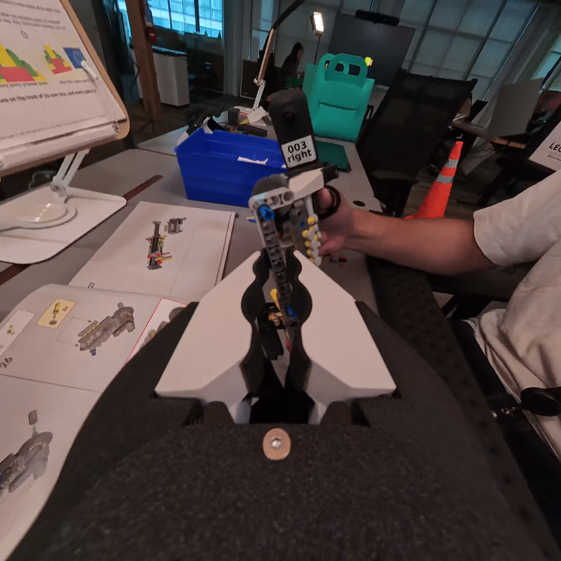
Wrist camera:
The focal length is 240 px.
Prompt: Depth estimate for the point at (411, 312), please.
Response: That's 34.2 centimetres.

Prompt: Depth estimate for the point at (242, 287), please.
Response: That's 10.3 centimetres.

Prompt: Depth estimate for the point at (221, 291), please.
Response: That's 10.2 centimetres.

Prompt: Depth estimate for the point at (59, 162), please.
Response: That's 173.8 centimetres.

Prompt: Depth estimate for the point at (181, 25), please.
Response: That's 499.5 centimetres.

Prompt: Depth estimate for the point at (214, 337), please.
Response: That's 8.0 centimetres.

